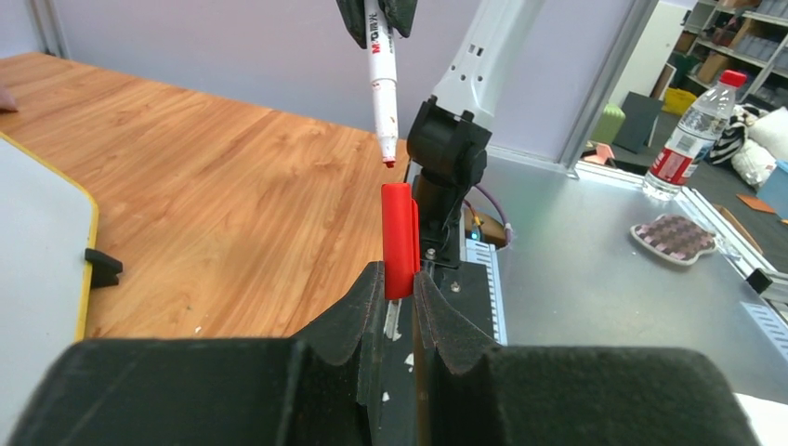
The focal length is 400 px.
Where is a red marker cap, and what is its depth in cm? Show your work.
Pixel: (400, 209)
Edges: (399, 183), (402, 296)
Apparent size = sqrt((402 - 399)**2 + (296 - 183)**2) = 113 px
Physical size ~ 4.0 cm
Depth = focal length * physical size / apparent size = 400 * 4.0 / 113 = 14.2 cm
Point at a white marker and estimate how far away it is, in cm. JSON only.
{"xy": [378, 32], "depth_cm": 14.1}
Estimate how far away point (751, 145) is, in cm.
353.8
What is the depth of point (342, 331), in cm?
8.6
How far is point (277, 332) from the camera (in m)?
0.35
